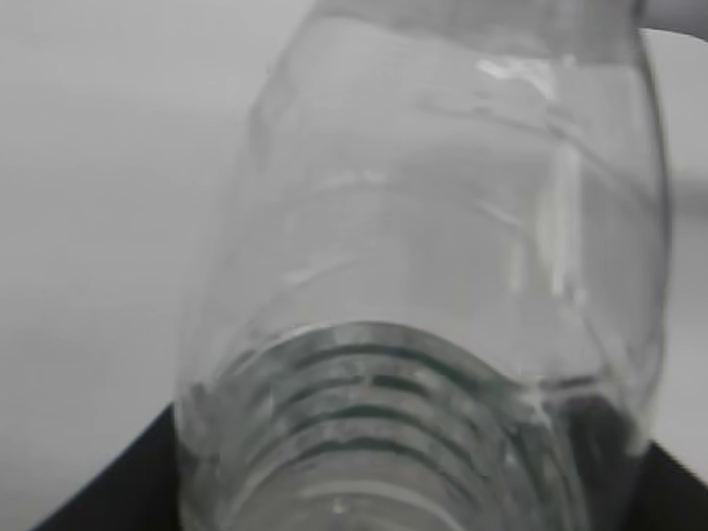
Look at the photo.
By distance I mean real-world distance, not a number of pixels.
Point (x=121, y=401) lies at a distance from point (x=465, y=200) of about 188mm.
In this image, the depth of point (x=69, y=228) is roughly 318mm.
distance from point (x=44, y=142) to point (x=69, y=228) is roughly 83mm
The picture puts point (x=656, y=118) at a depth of 472mm.
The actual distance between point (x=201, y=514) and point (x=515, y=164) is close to 321mm.
